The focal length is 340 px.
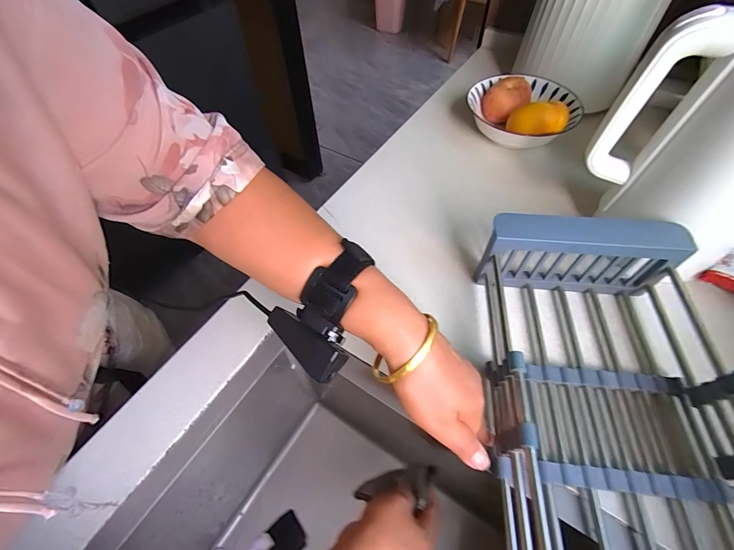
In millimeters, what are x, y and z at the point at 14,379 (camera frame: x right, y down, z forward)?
(-190, 56, 181)

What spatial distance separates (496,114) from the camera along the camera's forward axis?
1.884ft

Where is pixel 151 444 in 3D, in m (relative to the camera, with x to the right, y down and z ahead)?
(-0.207, 0.163, 0.323)

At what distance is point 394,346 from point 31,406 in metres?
0.220

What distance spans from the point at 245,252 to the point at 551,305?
0.351 metres

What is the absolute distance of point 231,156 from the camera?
9.61 inches

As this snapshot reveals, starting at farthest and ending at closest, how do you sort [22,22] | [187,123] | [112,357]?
[112,357] → [187,123] → [22,22]

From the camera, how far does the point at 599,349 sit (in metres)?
0.369

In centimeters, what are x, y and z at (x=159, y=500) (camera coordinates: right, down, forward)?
(-19.2, 20.9, 31.1)

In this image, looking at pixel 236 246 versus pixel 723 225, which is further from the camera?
pixel 723 225

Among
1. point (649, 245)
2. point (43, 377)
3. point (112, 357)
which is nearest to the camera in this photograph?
point (43, 377)

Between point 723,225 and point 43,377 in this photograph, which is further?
point 723,225

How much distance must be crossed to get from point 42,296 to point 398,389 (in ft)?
0.734

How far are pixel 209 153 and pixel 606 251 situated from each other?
1.238ft

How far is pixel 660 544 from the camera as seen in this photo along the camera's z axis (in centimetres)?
27.6

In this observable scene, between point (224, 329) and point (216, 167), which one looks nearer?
point (216, 167)

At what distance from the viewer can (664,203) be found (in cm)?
36.9

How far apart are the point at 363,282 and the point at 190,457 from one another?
0.835ft

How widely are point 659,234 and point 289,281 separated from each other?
365mm

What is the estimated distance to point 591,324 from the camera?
388mm

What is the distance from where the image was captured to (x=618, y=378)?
1.097ft

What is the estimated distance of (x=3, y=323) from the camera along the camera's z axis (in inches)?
6.75

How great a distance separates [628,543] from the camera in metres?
0.276
